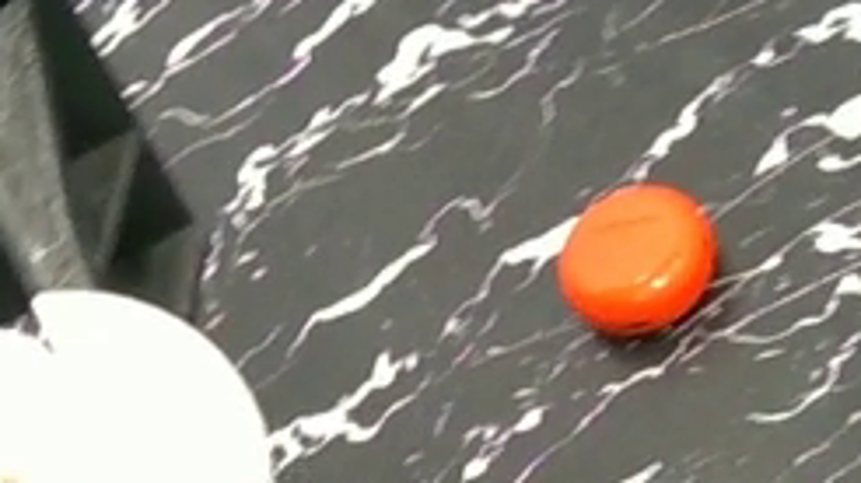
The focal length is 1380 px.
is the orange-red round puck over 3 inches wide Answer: No.
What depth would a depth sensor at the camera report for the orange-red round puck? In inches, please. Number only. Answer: 16.5
